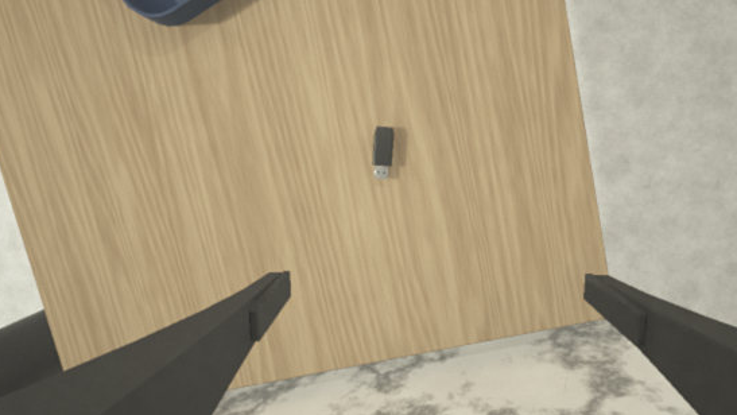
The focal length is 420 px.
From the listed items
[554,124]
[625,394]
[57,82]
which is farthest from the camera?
[57,82]

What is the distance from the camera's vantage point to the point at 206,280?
1.375ft

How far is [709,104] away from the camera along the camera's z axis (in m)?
1.137

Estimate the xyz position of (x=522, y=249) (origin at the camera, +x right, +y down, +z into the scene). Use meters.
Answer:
(0.145, 0.040, 0.390)

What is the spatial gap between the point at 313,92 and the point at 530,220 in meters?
0.233

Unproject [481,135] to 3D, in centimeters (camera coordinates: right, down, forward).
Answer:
(10.4, -6.6, 37.9)

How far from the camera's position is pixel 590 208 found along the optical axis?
380 mm

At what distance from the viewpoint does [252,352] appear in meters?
0.426

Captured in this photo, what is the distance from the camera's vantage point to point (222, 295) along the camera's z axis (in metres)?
0.420

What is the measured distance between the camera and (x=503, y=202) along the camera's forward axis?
386 millimetres

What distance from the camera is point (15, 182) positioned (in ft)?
1.381

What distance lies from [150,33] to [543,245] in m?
0.411

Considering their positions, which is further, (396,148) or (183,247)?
(183,247)

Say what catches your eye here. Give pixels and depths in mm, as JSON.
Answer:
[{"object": "USB stick", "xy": [383, 151], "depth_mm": 379}]

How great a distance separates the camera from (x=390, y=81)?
379 millimetres

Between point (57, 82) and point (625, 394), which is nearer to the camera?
point (625, 394)

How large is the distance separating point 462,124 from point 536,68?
0.082 metres

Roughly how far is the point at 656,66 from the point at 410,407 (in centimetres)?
123.4
